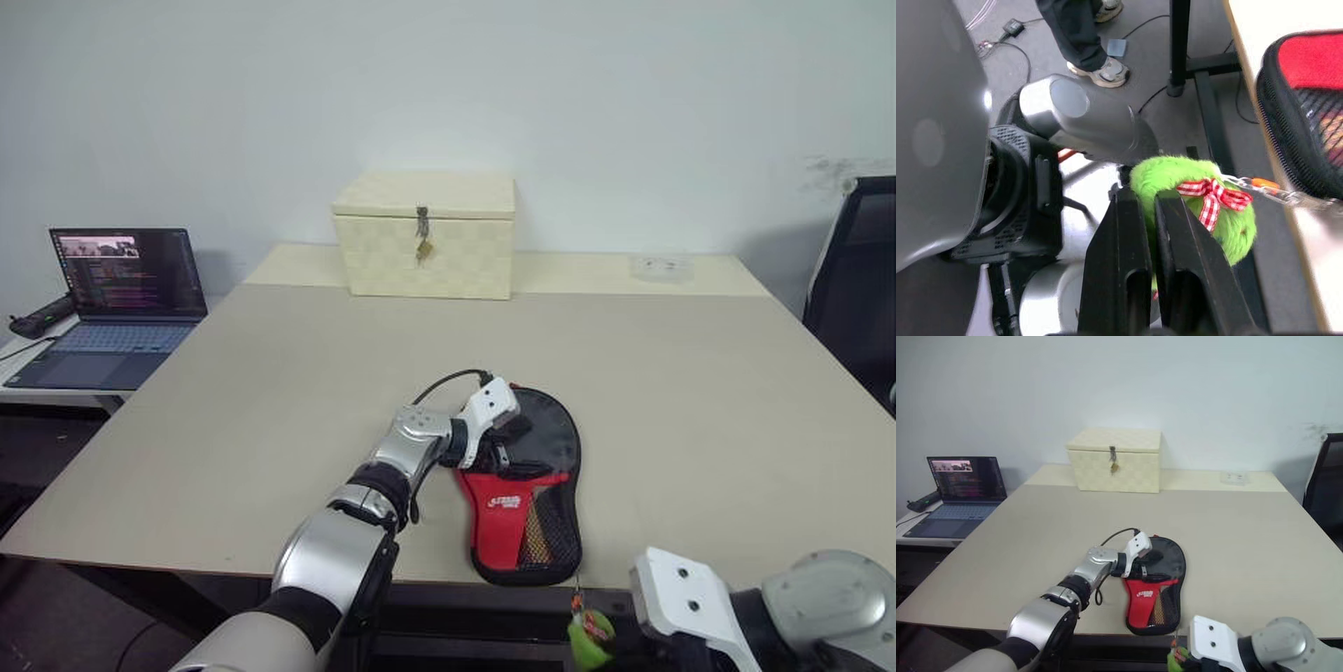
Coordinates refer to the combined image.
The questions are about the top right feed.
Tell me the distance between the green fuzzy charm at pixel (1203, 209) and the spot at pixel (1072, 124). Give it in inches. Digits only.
7.7

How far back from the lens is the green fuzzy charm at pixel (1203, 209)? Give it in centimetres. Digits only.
10.2

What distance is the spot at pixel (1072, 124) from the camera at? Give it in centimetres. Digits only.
27.2

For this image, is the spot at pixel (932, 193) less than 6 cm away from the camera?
no

